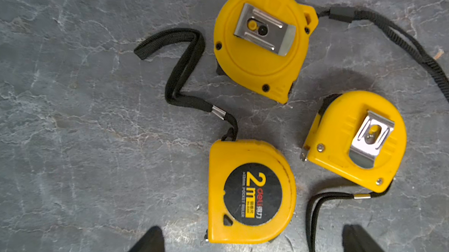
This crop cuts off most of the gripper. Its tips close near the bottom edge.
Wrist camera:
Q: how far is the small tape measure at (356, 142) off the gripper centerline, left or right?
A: 66 millimeters to the right.
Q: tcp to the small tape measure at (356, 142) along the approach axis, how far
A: 66 millimeters.
